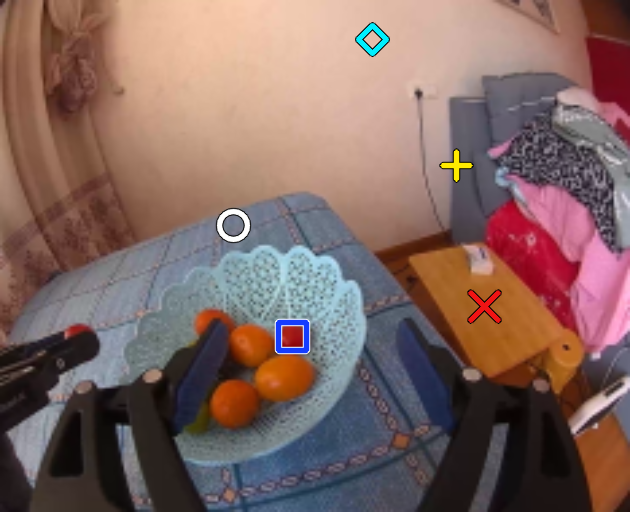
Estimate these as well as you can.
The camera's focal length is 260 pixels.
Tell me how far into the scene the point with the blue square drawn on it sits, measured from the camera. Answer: 8.2 inches
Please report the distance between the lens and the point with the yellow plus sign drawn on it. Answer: 48.3 inches
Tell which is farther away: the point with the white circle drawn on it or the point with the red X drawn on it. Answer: The point with the red X drawn on it
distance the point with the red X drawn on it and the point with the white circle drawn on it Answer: 31.0 inches
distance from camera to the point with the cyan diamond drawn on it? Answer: 34.6 inches
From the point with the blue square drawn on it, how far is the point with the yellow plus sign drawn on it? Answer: 55.2 inches
